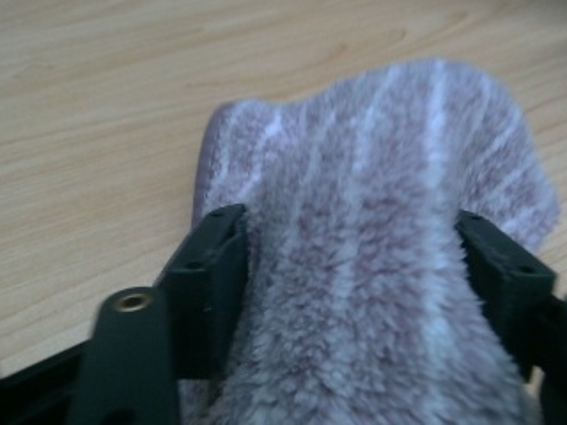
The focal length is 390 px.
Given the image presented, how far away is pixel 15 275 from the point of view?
14.9 cm

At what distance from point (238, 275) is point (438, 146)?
0.052 meters

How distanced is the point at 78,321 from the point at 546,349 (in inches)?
5.43

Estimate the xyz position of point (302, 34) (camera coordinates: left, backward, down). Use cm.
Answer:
(-1.2, -24.3, -11.3)

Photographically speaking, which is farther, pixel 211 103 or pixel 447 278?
pixel 211 103

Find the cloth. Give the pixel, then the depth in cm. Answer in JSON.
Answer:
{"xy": [371, 293], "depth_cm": 6.9}

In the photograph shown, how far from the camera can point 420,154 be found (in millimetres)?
79

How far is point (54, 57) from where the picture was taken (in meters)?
0.240

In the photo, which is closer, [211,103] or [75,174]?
[75,174]

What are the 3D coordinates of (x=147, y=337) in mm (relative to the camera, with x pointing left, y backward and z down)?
(21, -60, 19)

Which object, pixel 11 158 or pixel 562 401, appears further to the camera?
pixel 11 158

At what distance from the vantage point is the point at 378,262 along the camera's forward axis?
0.234 ft

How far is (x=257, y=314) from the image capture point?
0.261 ft

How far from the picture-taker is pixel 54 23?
0.871 ft

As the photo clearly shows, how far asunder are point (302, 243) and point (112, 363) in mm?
41

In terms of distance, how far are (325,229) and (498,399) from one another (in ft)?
0.137

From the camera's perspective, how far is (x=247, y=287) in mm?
91

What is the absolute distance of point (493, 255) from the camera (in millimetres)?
75
